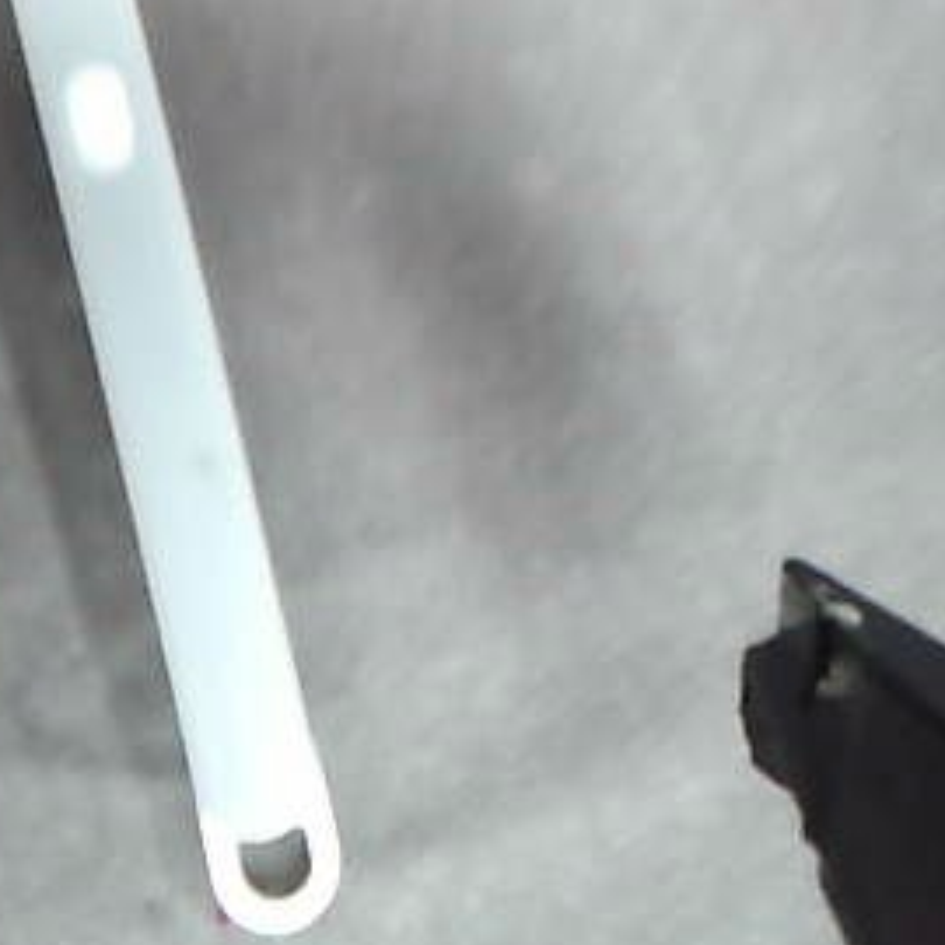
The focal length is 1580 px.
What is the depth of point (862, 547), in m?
0.266
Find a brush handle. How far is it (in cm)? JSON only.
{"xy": [257, 778], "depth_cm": 23.2}
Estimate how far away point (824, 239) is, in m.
0.280
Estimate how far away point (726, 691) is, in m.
0.256
